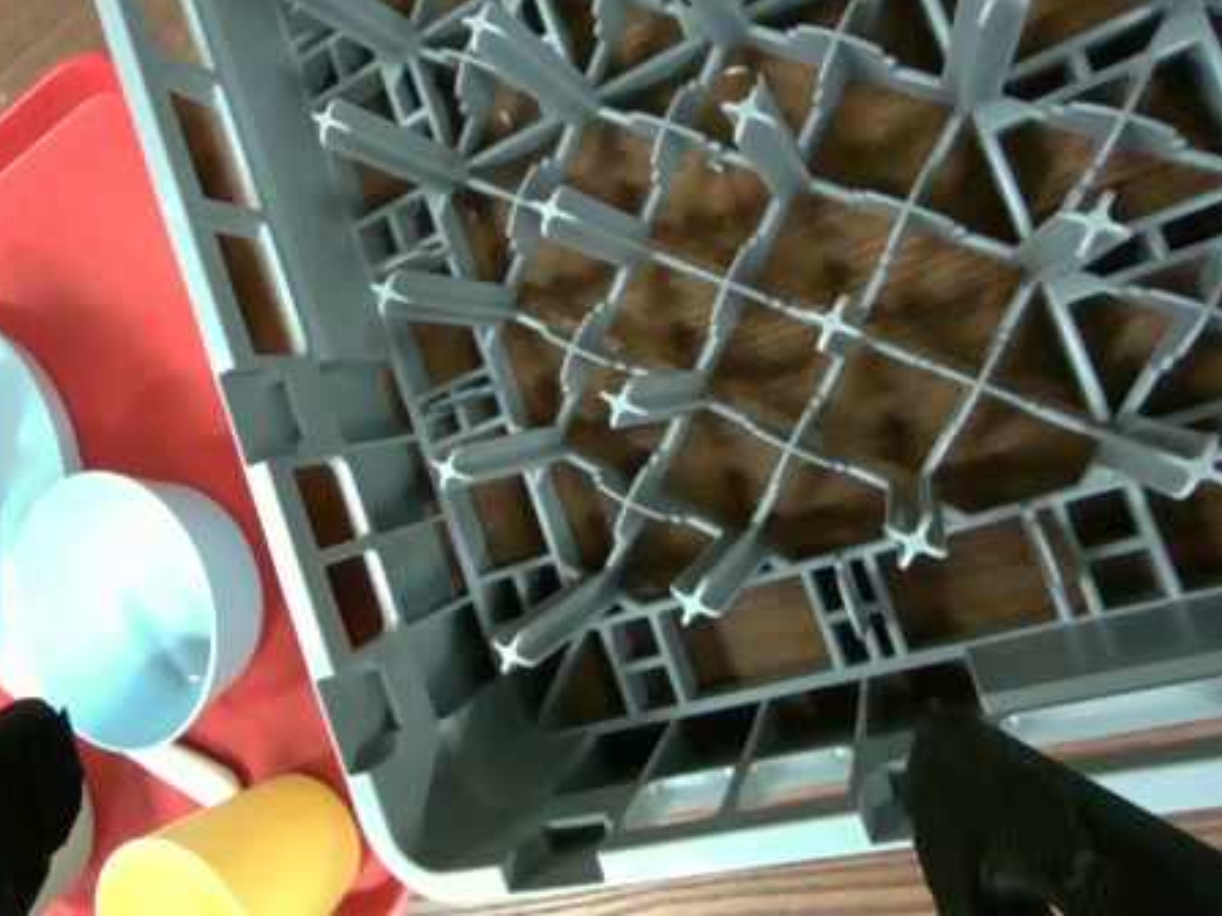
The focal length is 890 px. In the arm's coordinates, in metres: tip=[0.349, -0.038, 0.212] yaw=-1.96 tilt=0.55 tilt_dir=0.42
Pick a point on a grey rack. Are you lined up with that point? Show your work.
Grey rack: at (523, 802)
Where the gripper would land: (757, 493)
Offset right in the image ≈ -0.060 m
Offset up in the image ≈ -0.093 m
Image right, in the arm's axes = (cos(yaw), sin(yaw)) = (cos(-1.96), sin(-1.96)) = (-0.379, -0.925)
Image up, in the arm's axes = (-sin(yaw), cos(yaw)) = (0.925, -0.379)
Move = offset right · image right + offset up · image up = -0.060 · (-0.379, -0.925) + (-0.093) · (0.925, -0.379) = (-0.063, 0.091) m
Target = tip + move = (0.349, -0.038) + (-0.063, 0.091) = (0.286, 0.053) m
Distance to move = √((-0.063)² + 0.091²) = 0.111 m
Lined up (within 0.02 m)? 0.111 ≥ 0.02, so no
